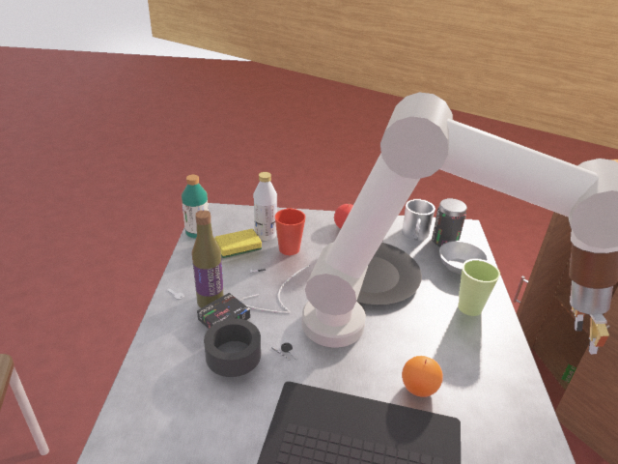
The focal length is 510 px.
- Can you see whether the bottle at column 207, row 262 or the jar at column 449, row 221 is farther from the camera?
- The jar.
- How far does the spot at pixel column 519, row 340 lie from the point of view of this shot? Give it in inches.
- Approximately 43.0 in.
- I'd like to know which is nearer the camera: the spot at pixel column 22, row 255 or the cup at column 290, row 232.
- The cup at column 290, row 232.
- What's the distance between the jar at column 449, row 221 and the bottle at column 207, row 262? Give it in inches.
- Approximately 24.6 in.
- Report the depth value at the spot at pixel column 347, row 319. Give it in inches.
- Approximately 41.6 in.
